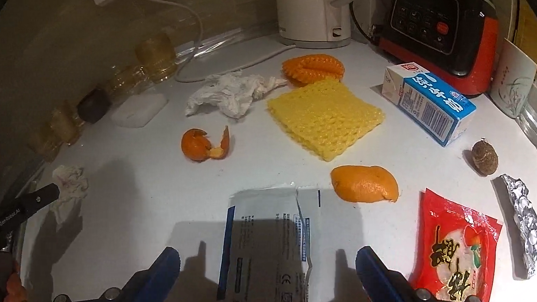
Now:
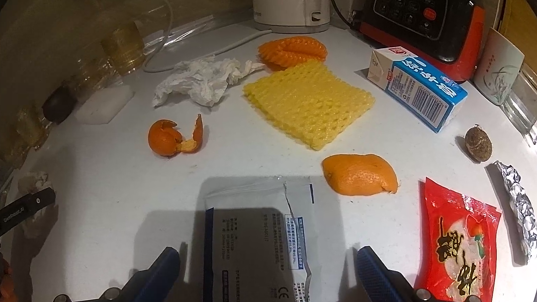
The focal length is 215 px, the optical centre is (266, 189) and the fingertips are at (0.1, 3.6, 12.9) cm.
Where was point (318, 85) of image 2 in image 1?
[333, 102]
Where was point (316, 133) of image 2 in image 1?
[327, 146]
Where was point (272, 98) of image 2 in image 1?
[291, 112]
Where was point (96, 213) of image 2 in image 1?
[129, 208]
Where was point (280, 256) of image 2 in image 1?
[286, 248]
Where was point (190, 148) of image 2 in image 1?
[218, 154]
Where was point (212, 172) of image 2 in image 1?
[236, 176]
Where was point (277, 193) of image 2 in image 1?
[289, 196]
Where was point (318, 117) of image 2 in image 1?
[330, 131]
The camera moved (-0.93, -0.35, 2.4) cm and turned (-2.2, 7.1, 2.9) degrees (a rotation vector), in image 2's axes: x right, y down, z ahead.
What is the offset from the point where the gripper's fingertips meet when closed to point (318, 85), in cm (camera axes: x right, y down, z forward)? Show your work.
In image 1: (333, 102)
Lens distortion: noticeable, but triangulation still works here
Without the rotation = (333, 102) rotated by (2.2, -7.1, -2.9) degrees = (301, 92)
Disparity in x = 301 - 318 = -17 px
Pixels from centre = 301 - 266 = 35 px
Depth = (focal length * move right - pixels from centre * move ahead) / disparity = (215 * (-0.93) - 35 * 2.4) / (-17) = (-199.95 - 84) / (-17) = -283.95 / (-17) = 16.7 cm
Right of the camera ~ 4.5 cm
Down from the camera ~ -9.0 cm
From the fingertips = (right, down, depth) - fingertips = (4.5, -9.0, 16.7) - (0.1, 3.6, 12.9) = (4.4, -12.6, 3.8) cm
Would closing now pinch that exact spot? no
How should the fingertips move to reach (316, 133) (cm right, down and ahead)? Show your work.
In image 1: (327, 146)
Lens distortion: small
Without the rotation = (327, 146) rotated by (2.2, -7.1, -2.9) degrees = (297, 136)
Disparity in x = 297 - 316 = -19 px
Pixels from centre = 297 - 266 = 31 px
Depth = (focal length * move right - pixels from centre * move ahead) / disparity = (215 * (-0.93) - 31 * 2.4) / (-19) = (-199.95 - 74.4) / (-19) = -274.35 / (-19) = 14.4 cm
Right of the camera ~ 3.5 cm
Down from the camera ~ -3.9 cm
From the fingertips = (right, down, depth) - fingertips = (3.5, -3.9, 14.4) - (0.1, 3.6, 12.9) = (3.4, -7.5, 1.5) cm
Would closing now pinch that exact spot? no
